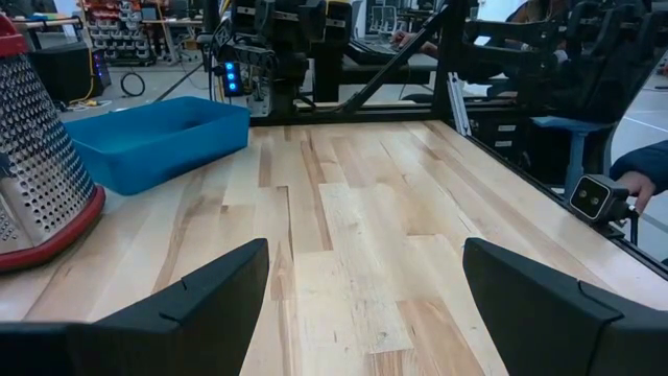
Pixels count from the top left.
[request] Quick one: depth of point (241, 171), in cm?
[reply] 52.9 cm or so.
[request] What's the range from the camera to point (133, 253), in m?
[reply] I'd estimate 0.354 m.
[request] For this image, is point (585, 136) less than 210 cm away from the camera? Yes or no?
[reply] yes
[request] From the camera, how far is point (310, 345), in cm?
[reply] Depth: 26.1 cm.
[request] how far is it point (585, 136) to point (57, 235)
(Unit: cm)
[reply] Best guess: 135.9 cm.
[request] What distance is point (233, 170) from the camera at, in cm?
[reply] 53.2 cm or so.
